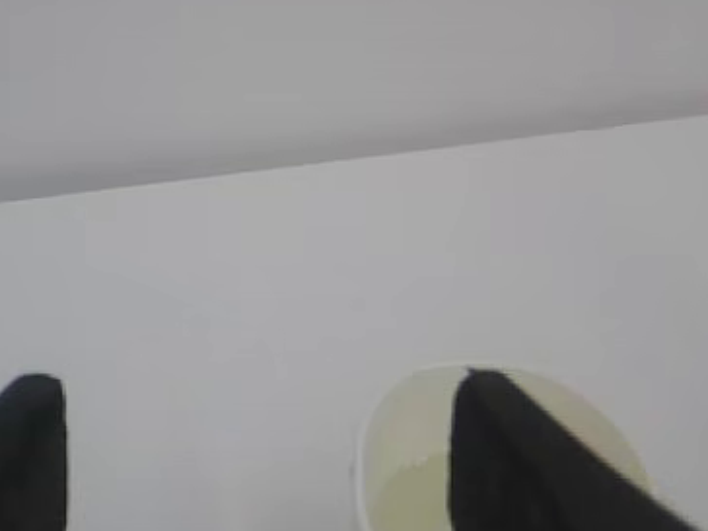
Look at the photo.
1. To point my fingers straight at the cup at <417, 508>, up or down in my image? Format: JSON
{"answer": "down"}
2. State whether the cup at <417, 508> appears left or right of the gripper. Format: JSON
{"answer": "right"}
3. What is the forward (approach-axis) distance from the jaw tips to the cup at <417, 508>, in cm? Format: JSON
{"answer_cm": 9}
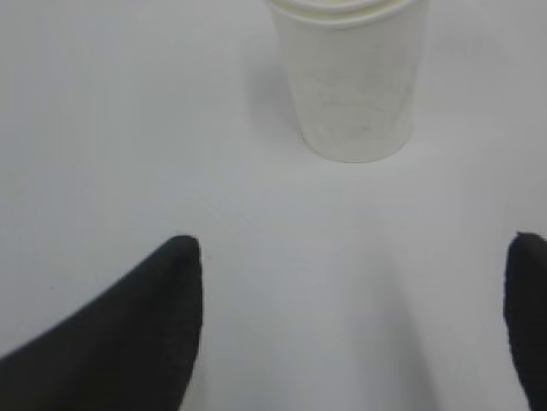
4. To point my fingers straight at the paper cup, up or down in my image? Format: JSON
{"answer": "up"}
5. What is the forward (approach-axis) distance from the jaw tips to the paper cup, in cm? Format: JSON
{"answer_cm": 9}
